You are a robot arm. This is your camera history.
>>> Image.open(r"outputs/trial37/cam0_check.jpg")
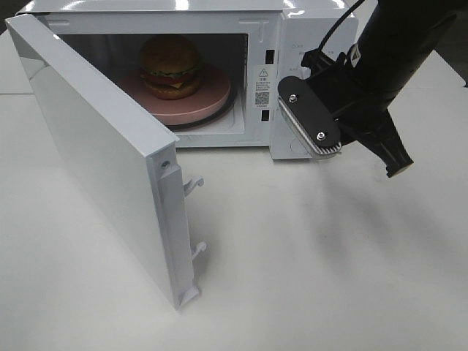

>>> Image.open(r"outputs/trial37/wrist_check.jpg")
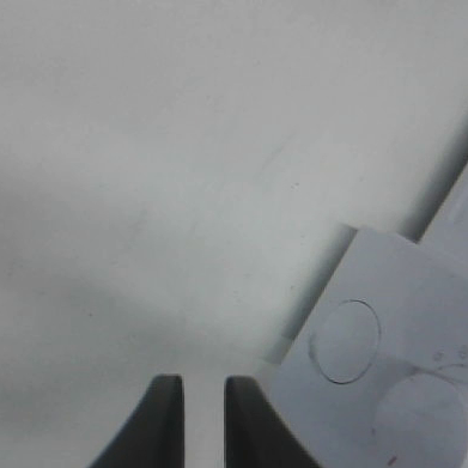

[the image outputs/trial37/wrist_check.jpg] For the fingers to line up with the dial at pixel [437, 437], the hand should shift 7.1 cm to the right.
